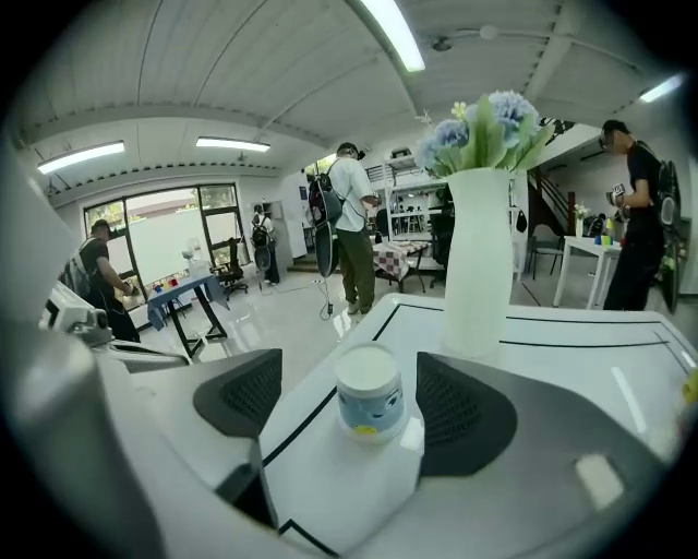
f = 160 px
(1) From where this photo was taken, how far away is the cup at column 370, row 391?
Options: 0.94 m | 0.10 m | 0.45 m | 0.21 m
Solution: 0.10 m
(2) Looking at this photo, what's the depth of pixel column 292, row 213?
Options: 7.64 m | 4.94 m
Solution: 4.94 m
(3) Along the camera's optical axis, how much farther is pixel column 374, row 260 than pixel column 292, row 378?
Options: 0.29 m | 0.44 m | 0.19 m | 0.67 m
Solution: 0.67 m
